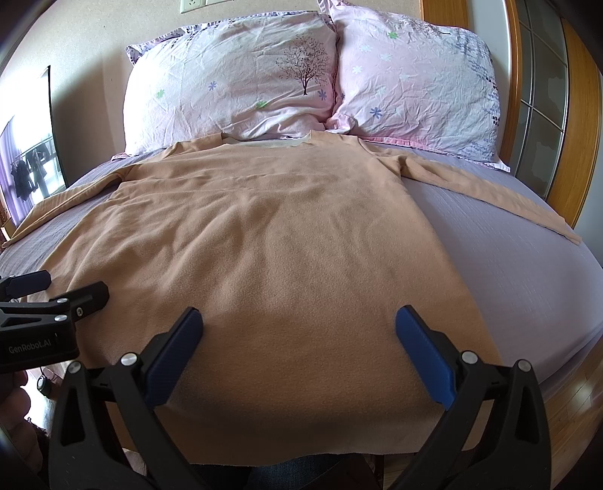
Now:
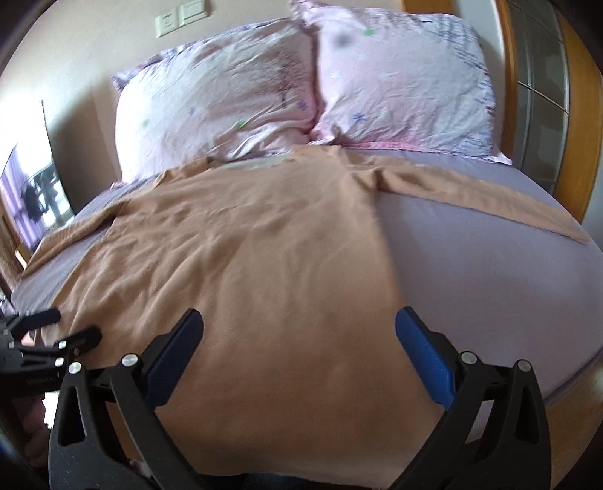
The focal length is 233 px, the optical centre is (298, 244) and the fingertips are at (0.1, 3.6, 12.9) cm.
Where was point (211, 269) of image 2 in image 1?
[253, 225]
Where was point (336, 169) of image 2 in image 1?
[359, 154]
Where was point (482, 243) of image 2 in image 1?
[497, 228]
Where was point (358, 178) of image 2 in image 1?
[384, 162]
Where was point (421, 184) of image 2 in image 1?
[439, 175]
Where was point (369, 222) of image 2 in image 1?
[404, 197]
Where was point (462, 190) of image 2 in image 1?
[473, 184]
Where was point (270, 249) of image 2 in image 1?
[314, 211]
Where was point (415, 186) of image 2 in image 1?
[434, 175]
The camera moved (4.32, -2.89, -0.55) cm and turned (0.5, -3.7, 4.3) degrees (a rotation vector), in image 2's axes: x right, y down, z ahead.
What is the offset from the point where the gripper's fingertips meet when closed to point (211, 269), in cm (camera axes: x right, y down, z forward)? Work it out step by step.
Match in image 1: (253, 225)
Lens distortion: too large to triangulate
Depth by eye ≈ 16.9 cm
Right of the camera ≈ -6.7 cm
Down from the camera ≈ 1.9 cm
From the fingertips = (right, down, depth) - fingertips = (-6.7, 1.9, 16.9) - (0.1, 3.6, 12.9) = (-6.8, -1.7, 4.0) cm
Between the fingers? no
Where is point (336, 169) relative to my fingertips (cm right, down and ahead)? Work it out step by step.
Match in image 1: (359, 154)
Lens distortion: too large to triangulate
Depth by eye ≈ 30.3 cm
Right of the camera ≈ 5.2 cm
Down from the camera ≈ -10.2 cm
From the fingertips = (right, down, depth) - fingertips = (5.2, -10.2, 30.3) - (0.1, 3.6, 12.9) = (5.1, -13.8, 17.4) cm
Between the fingers? no
